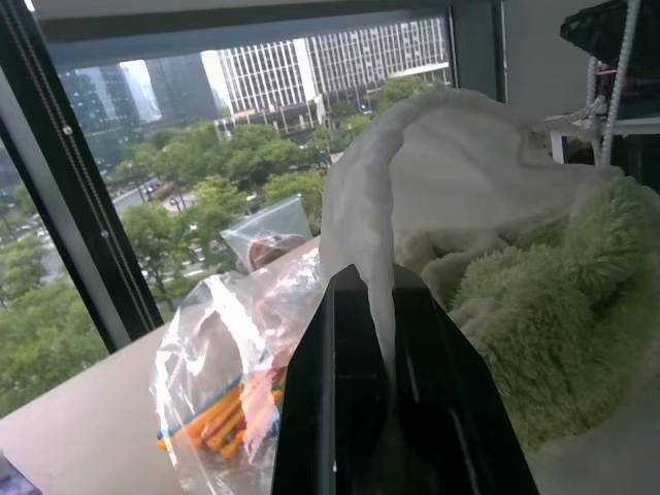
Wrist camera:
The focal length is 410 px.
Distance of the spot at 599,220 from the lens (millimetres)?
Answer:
The spot at 599,220 appears at a camera distance of 97 mm.
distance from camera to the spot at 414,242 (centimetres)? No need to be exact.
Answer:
The camera sees the spot at 414,242 at a depth of 14 cm.
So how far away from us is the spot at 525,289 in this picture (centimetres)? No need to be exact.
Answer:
The spot at 525,289 is at a depth of 9 cm.
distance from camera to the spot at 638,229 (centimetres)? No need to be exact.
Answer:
The spot at 638,229 sits 9 cm from the camera.
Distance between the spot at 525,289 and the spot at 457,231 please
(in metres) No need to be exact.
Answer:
The distance of the spot at 525,289 from the spot at 457,231 is about 0.05 m.
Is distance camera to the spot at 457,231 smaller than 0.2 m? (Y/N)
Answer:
Y
